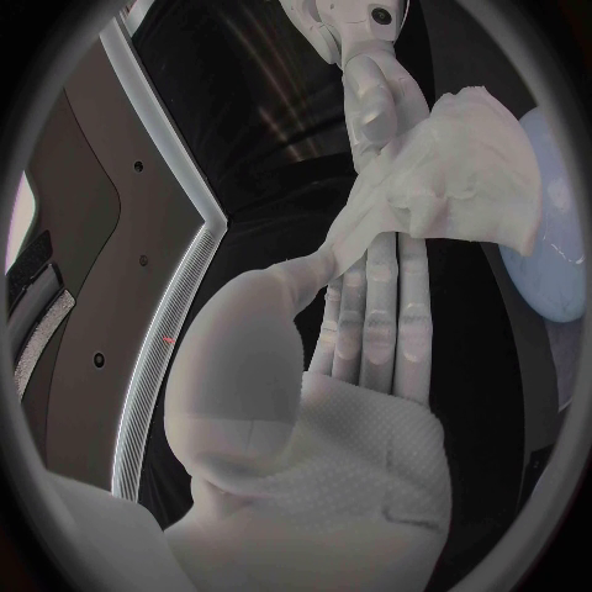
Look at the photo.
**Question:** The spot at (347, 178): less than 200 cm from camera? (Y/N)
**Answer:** Y

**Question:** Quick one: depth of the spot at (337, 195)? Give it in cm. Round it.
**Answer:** Looks like 102 cm.

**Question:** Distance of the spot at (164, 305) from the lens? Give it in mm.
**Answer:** Estimated at 930 mm.

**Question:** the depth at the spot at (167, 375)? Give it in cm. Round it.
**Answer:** The camera is 87 cm from the spot at (167, 375).

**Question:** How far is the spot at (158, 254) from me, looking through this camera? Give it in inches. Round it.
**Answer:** Around 35 in.

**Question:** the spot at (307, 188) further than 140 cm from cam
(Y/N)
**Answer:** N

